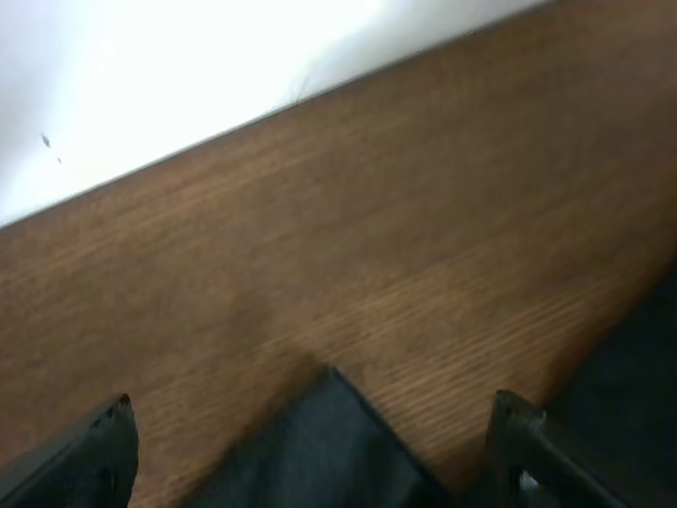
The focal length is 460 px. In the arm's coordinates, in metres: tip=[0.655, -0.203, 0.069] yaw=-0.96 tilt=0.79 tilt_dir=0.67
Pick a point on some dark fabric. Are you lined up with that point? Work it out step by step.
Dark fabric: pixel (325, 459)
Spot straight below the gripper: (324, 415)
Gap right in the picture ≈ 0.000 m
Gap up in the picture ≈ -0.014 m
Picture right, in the arm's axes = (cos(yaw), sin(yaw)) = (cos(-0.96), sin(-0.96)) = (0.574, -0.819)
Picture up, in the arm's axes = (-sin(yaw), cos(yaw)) = (0.819, 0.574)
Move = gap right * picture right + gap up * picture up = 0.000 * (0.574, -0.819) + (-0.014) * (0.819, 0.574) = (-0.011, -0.008) m
Goal = tip + move = (0.655, -0.203) + (-0.011, -0.008) = (0.644, -0.211) m
Length of the move = sqrt((-0.011)^2 + (-0.008)^2) = 0.014 m
Lined up (within 0.02 m)? 0.014 < 0.02, so yes
